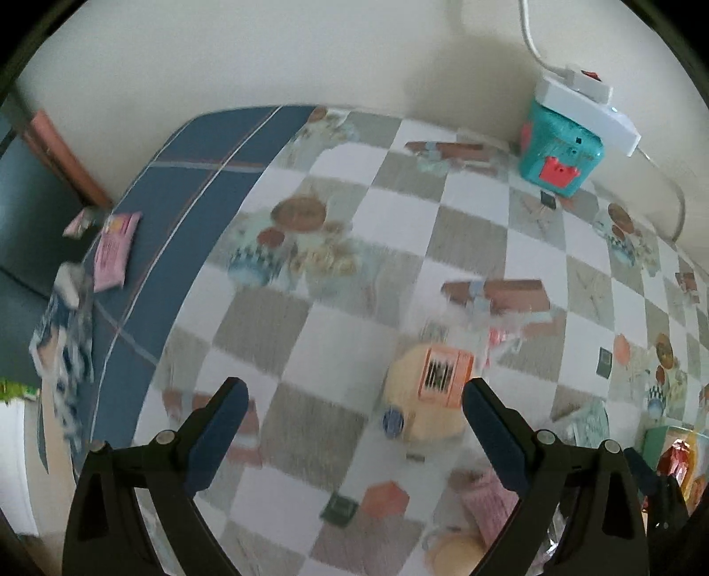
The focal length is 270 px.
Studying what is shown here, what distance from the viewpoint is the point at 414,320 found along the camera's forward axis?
0.190 meters

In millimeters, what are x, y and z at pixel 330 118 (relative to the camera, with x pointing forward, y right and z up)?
(287, -29, 237)

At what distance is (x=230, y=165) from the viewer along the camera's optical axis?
27.5cm

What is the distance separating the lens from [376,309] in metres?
0.196

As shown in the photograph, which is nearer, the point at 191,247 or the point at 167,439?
the point at 167,439

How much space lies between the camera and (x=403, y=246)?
0.698 feet

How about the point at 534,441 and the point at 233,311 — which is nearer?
the point at 534,441

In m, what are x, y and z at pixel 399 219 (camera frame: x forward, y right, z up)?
(0.222, 0.040, 0.073)

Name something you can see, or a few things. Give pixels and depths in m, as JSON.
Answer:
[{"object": "bun", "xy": [426, 399], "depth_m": 0.134}]

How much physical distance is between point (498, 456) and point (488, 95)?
34.1 centimetres

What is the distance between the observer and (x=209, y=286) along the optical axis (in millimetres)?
216

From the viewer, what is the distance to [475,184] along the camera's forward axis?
0.764ft

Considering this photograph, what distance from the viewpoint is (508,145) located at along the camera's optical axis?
255 mm

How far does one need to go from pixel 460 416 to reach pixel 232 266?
0.209 m

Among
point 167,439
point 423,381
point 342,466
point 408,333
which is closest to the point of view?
point 167,439

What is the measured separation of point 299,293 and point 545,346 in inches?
7.79

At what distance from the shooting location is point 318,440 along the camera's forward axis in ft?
0.545

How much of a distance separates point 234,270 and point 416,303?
0.502 feet
